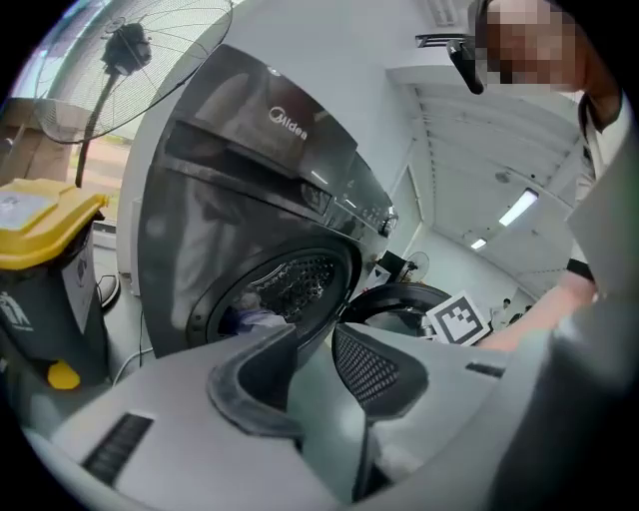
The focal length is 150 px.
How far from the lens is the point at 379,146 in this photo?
1354mm

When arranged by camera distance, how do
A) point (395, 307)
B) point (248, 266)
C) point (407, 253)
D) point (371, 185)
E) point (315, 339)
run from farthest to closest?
point (407, 253), point (315, 339), point (395, 307), point (371, 185), point (248, 266)

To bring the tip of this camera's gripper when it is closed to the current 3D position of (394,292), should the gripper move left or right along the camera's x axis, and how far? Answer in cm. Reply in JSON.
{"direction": "right", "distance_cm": 20.8}

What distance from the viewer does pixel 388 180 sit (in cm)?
178.0

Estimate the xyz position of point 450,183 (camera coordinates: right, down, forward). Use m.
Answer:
(2.658, -1.347, 2.311)

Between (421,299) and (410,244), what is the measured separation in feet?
17.310

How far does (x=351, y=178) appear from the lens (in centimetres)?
22.8

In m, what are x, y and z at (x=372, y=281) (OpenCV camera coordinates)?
(0.568, 0.331, 1.502)

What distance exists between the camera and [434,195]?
3150mm

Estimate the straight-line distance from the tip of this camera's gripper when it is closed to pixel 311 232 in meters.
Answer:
0.150

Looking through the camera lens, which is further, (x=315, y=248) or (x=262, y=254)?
(x=315, y=248)

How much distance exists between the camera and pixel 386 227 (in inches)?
15.81

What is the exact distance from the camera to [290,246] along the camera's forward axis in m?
0.225

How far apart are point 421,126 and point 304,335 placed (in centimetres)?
270.4

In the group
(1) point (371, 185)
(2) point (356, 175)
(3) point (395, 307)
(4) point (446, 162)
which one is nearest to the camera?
(2) point (356, 175)

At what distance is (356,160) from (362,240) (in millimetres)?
182

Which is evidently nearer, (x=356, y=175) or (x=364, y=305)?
(x=356, y=175)

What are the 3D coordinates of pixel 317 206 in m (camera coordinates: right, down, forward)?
(-0.002, -0.059, 0.199)

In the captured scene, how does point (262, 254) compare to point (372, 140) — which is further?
point (372, 140)

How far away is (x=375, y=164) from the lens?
1.456 m

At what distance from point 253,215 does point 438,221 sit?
5951 millimetres

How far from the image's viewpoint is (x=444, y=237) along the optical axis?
4546 millimetres

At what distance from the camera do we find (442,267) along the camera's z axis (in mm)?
4511

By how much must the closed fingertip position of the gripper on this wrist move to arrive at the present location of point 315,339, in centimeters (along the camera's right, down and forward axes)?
(-2.0, 28.9, 41.7)

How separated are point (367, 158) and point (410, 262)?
2701 millimetres

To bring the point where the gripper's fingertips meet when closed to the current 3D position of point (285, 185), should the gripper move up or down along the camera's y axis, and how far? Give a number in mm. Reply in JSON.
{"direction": "up", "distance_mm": 127}

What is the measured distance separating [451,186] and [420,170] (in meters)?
0.855
